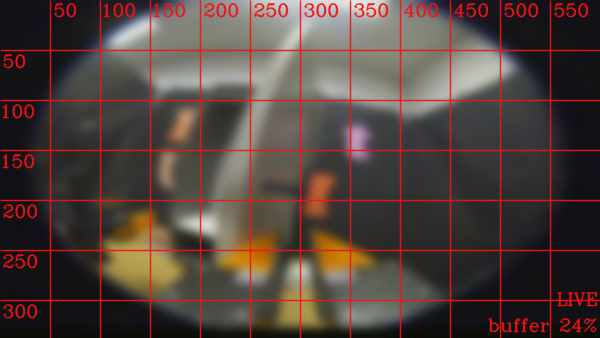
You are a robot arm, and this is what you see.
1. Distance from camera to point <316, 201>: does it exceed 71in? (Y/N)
N.
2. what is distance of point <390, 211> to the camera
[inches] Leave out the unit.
37.3
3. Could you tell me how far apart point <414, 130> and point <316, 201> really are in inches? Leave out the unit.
37.4
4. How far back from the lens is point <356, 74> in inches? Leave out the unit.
62.3
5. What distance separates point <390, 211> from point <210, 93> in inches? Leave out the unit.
48.4
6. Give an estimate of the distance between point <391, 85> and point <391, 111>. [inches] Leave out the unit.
39.2
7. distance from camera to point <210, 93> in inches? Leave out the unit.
19.7
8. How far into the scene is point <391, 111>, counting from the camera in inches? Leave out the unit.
42.9
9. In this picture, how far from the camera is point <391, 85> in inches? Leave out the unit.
62.5
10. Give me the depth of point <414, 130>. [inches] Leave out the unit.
38.3
